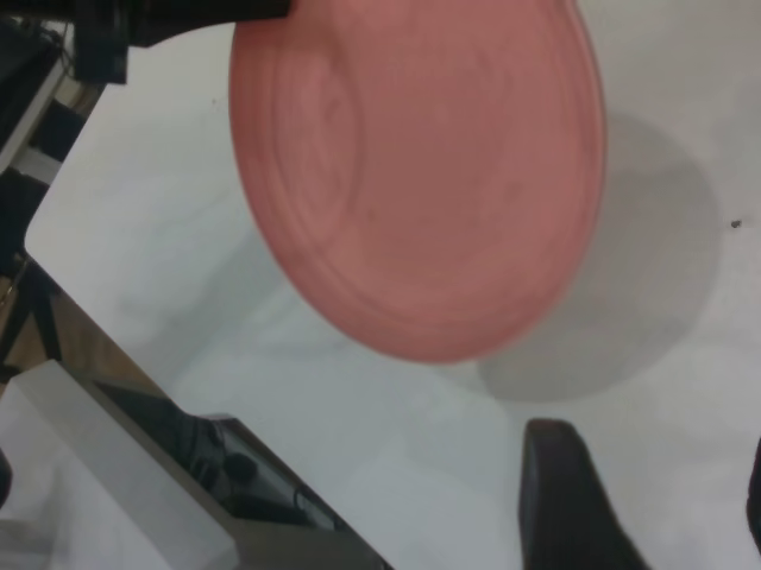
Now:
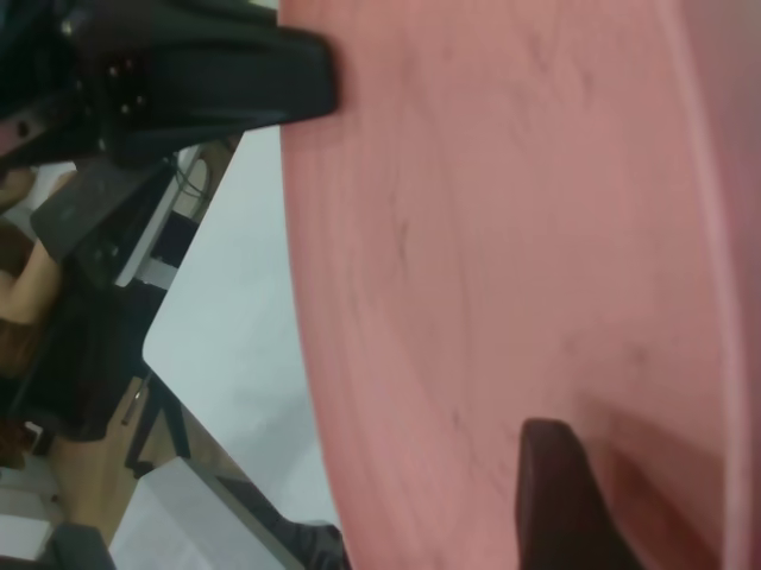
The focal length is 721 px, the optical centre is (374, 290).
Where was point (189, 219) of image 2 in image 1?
[71, 109]
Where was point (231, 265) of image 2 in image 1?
[128, 156]
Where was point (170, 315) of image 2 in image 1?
[56, 204]
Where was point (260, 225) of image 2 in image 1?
[162, 115]
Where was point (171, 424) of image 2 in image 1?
[42, 327]
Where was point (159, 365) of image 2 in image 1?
[43, 256]
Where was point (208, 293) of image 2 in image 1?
[101, 184]
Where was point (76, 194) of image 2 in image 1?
out of view
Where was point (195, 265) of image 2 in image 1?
[86, 153]
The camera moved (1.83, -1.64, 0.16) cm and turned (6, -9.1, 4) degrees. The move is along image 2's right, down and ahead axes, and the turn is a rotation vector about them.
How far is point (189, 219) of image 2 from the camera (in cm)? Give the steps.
Same point in image 1: (71, 109)
Lens distortion: small
Without the rotation = (71, 109) rotated by (-6, 9.1, -4) degrees = (194, 211)
Shift in y = 211 - 219 = -8 px, too small to triangulate
Estimated depth ≈ 174.3 cm
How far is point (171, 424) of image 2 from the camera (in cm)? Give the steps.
Same point in image 1: (42, 327)
Lens distortion: small
Without the rotation = (42, 327) rotated by (-6, 9.1, -4) degrees = (175, 417)
Shift in y = 417 - 424 = -7 px, too small to triangulate
Estimated depth ≈ 223.1 cm
